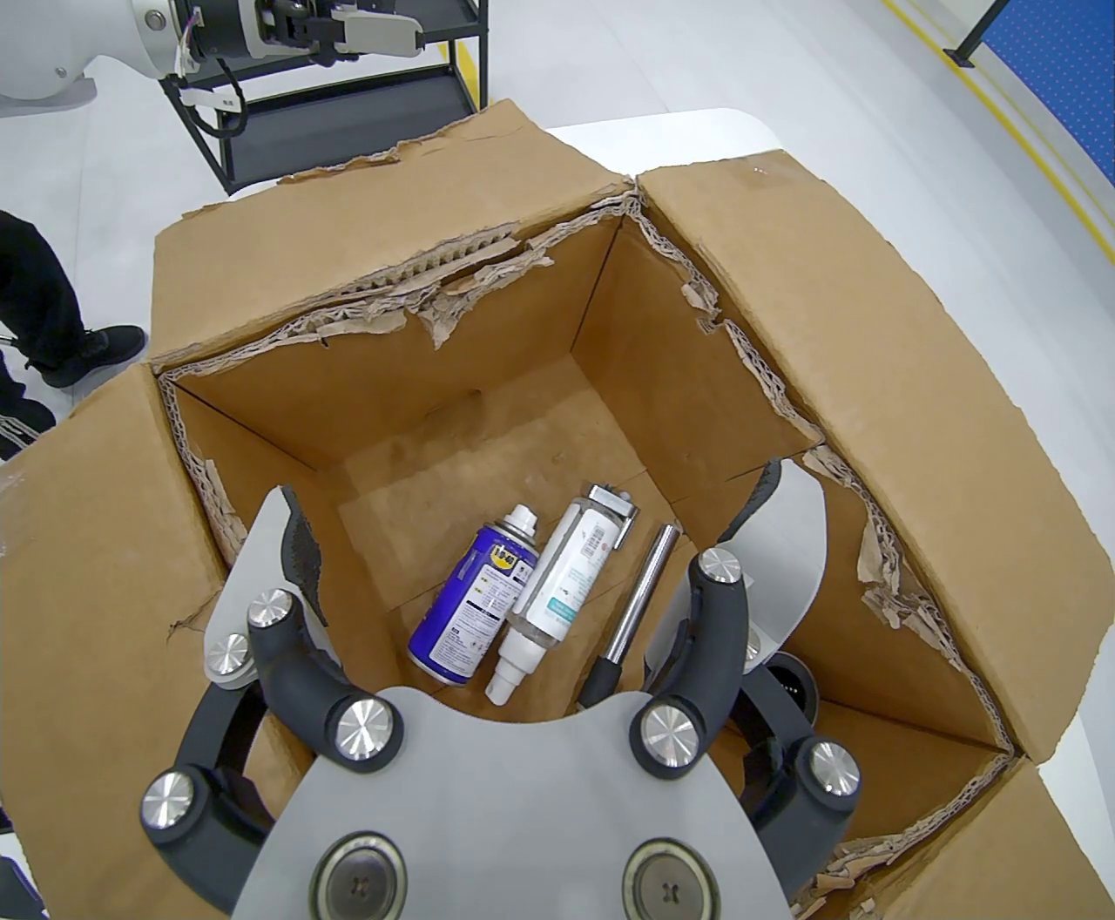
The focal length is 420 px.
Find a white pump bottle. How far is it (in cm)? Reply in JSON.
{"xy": [557, 583], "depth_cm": 26.2}
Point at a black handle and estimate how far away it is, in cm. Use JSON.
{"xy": [642, 592], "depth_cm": 29.1}
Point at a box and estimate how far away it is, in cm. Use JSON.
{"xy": [661, 348], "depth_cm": 24.8}
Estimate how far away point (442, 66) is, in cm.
128.8
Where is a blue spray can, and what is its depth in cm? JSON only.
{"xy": [476, 602], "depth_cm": 25.0}
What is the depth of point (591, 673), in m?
0.276
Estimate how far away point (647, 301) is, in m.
0.238
